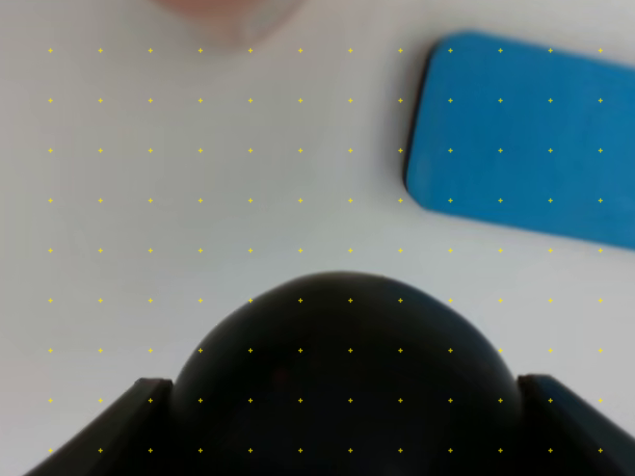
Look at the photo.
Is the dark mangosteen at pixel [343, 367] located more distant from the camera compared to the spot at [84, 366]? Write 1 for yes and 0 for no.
0
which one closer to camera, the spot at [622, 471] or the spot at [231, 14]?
spot at [622, 471]
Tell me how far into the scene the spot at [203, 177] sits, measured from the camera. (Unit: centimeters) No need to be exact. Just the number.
19
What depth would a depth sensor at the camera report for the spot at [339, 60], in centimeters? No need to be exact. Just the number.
19
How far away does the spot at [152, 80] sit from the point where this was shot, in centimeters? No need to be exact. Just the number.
18
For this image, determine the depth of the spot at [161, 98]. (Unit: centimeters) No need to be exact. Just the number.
18
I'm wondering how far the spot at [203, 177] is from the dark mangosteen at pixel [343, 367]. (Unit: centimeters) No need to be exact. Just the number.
12
